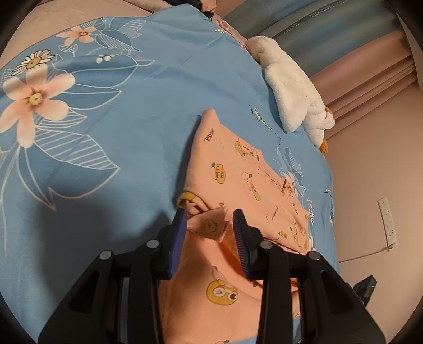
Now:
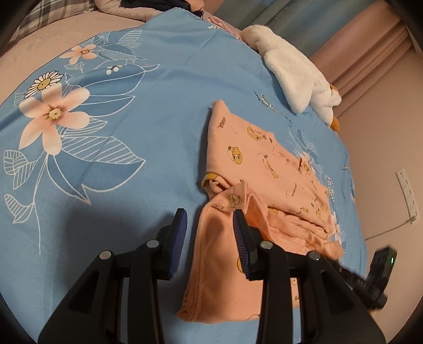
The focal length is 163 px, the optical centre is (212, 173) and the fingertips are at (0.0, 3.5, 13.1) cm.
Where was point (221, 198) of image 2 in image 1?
[197, 221]
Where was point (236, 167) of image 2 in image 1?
[217, 187]
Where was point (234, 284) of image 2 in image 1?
[201, 312]
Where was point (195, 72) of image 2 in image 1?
[191, 74]
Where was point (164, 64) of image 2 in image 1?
[160, 61]
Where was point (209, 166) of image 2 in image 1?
[188, 183]
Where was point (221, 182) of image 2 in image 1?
[198, 204]
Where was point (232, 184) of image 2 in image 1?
[210, 207]
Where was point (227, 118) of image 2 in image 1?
[216, 130]
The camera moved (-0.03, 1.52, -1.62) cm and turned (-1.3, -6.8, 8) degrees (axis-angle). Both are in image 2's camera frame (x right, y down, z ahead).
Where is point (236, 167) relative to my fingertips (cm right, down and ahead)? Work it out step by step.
In image 1: (217, 187)
Lens distortion: small
With the camera's turn undone = (217, 187) rotated by (1.3, 6.8, -8) degrees = (238, 181)
Shift in y = 181 − 167 = 14 px
Pixels from centre = 181 − 173 = 8 px
Depth = (focal length × move down − pixels from centre × move ahead) / shift = (163 × 1.52 − 8 × (-1.62)) / 14 = (247.76 − (-12.96)) / 14 = 260.72 / 14 = 18.6 cm
Right of the camera = (x − centre x) × depth / focal length = (236 − 212) × 18.6 / 163 = 2.7 cm
Down from the camera = (y − centre y) × depth / focal length = (167 − 173) × 18.6 / 163 = -0.7 cm
Offset = (right, down, depth) − fingertips = (2.7, -0.7, 18.6) − (0.0, 3.5, 13.1) = (2.7, -4.2, 5.5) cm
Between the fingers? no
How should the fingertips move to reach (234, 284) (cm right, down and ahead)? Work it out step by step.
In image 1: (201, 312)
Lens distortion: too large to triangulate
Depth ≈ 11.4 cm
Right of the camera ≈ 1.9 cm
Down from the camera ≈ 9.5 cm
Offset = (right, down, depth) − fingertips = (1.9, 9.5, 11.4) − (0.0, 3.5, 13.1) = (1.9, 6.0, -1.7) cm
Between the fingers? no
